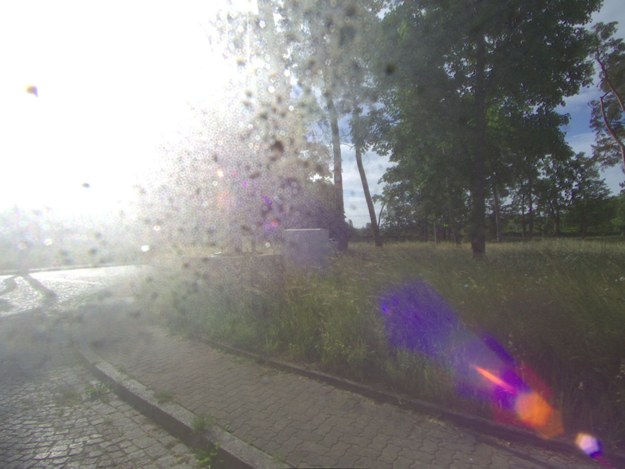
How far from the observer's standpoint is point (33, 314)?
853cm

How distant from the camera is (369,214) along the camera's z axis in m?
32.3

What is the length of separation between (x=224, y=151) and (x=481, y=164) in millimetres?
12770

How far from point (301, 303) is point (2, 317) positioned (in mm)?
6694

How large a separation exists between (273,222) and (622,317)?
2113cm

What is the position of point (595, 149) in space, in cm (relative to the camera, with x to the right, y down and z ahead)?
(3388, -971, 4528)

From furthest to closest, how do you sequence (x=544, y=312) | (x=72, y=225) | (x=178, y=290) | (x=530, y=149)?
(x=72, y=225)
(x=530, y=149)
(x=178, y=290)
(x=544, y=312)

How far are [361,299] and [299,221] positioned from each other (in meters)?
9.33

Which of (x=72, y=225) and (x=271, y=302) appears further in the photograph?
(x=72, y=225)

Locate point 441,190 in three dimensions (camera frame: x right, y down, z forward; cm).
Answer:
(576, -190, 1706)

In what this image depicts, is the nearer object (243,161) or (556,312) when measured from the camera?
(556,312)

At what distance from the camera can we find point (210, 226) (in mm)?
53207

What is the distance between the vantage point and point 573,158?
613 inches

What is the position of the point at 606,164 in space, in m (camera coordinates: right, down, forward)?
(35.51, -8.16, 45.70)

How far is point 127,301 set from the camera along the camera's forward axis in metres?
9.89

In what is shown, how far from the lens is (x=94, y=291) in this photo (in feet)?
41.0

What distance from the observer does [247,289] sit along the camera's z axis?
234 inches

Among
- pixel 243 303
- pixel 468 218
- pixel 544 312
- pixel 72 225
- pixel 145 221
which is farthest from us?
pixel 72 225

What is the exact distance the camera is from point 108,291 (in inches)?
460

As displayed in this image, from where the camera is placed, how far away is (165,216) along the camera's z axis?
46.6m

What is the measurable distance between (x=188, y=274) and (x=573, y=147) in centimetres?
1602

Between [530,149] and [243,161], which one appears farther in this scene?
[530,149]

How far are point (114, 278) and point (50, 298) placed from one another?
16.6 feet
